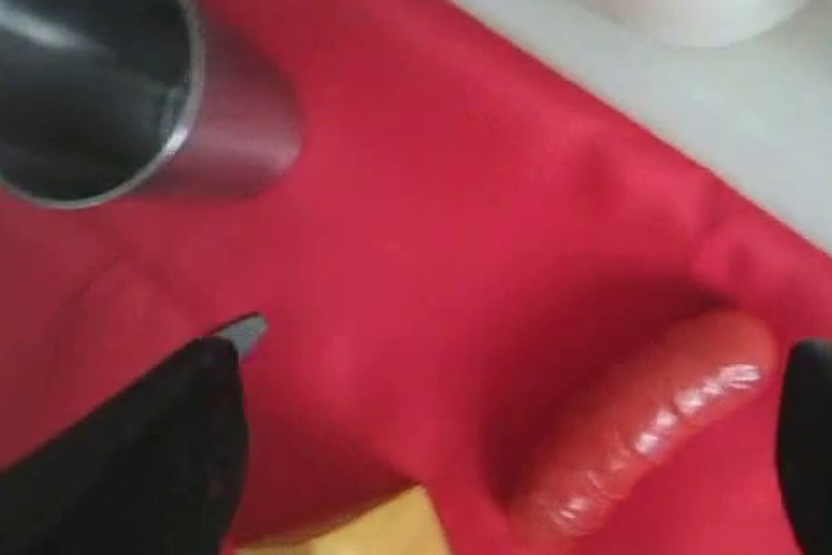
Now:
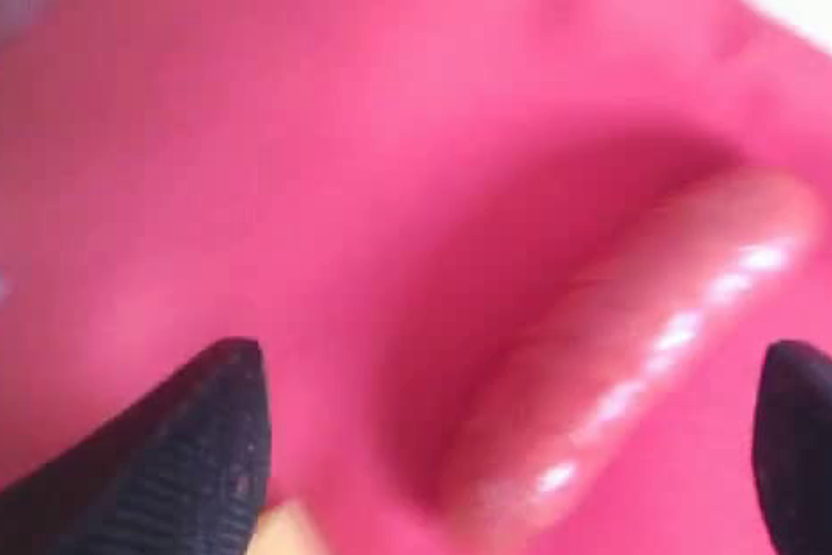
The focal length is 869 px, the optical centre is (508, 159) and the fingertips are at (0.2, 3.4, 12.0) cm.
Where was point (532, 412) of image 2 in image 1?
[569, 455]
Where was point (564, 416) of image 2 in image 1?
[586, 462]
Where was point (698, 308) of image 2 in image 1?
[678, 403]
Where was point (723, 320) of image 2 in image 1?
[698, 416]
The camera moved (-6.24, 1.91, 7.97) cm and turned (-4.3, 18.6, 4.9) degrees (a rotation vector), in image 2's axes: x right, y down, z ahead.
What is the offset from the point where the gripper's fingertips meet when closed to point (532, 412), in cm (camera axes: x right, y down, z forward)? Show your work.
Match in image 1: (569, 455)
Lens distortion: small
Corrected for the turn = (569, 455) rotated by (4.3, -18.6, -4.9) degrees = (307, 396)
Parallax in x = 307 − 532 = -225 px
Pixels from centre = 307 − 508 = -201 px
Depth = (focal length × move right − pixels from centre × move ahead) ÷ parallax = (869 × (-6.24) − (-201) × 7.97) ÷ (-225) = (-5422.56 − (-1601.97)) ÷ (-225) = -3820.59 ÷ (-225) = 17.0 cm
Right of the camera = (x − centre x) × depth ÷ focal length = (532 − 508) × 17.0 ÷ 869 = 0.5 cm
Down from the camera = (y − centre y) × depth ÷ focal length = (412 − 159) × 17.0 ÷ 869 = 4.9 cm
From the fingertips = (right, down, depth) − fingertips = (0.5, 4.9, 17.0) − (0.2, 3.4, 12.0) = (0.3, 1.5, 5.0) cm
Between the fingers? no
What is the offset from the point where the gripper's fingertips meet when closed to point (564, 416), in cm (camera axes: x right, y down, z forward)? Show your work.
Match in image 1: (586, 462)
Lens distortion: small
Corrected for the turn = (586, 462) rotated by (4.3, -18.6, -4.9) degrees = (325, 400)
Parallax in x = 325 − 564 = -239 px
Pixels from centre = 325 − 508 = -183 px
Depth = (focal length × move right − pixels from centre × move ahead) ÷ parallax = (869 × (-6.24) − (-183) × 7.97) ÷ (-239) = (-5422.56 − (-1458.51)) ÷ (-239) = -3964.05 ÷ (-239) = 16.6 cm
Right of the camera = (x − centre x) × depth ÷ focal length = (564 − 508) × 16.6 ÷ 869 = 1.1 cm
Down from the camera = (y − centre y) × depth ÷ focal length = (416 − 159) × 16.6 ÷ 869 = 4.9 cm
From the fingertips = (right, down, depth) − fingertips = (1.1, 4.9, 16.6) − (0.2, 3.4, 12.0) = (0.9, 1.5, 4.6) cm
Between the fingers? no
